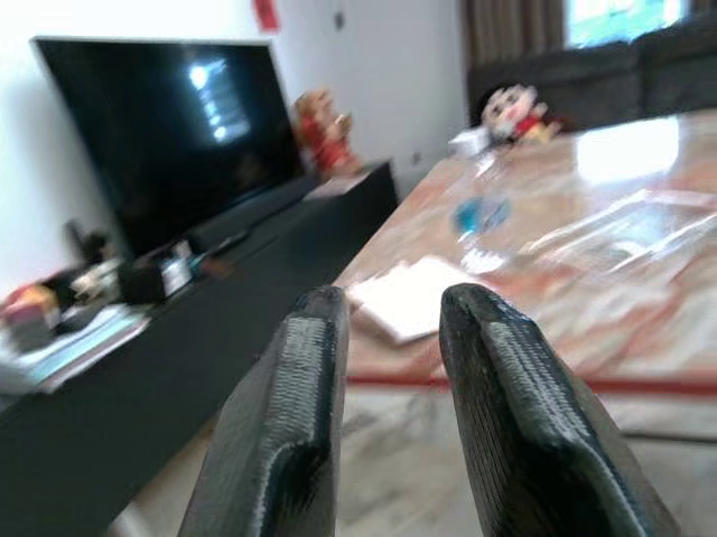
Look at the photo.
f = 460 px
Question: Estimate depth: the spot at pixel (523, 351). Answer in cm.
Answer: Close to 6.7 centimeters.

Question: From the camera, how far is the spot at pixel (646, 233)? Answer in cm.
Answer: Somewhere near 44.8 centimeters.

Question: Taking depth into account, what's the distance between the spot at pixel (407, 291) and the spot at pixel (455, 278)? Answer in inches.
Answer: Roughly 1.9 inches in a straight line.

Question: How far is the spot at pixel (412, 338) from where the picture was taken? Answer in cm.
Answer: About 37.5 centimeters from the camera.

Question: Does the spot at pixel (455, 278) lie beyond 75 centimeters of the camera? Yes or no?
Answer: no

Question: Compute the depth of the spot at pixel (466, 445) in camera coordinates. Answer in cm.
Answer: Estimated at 8.4 centimeters.

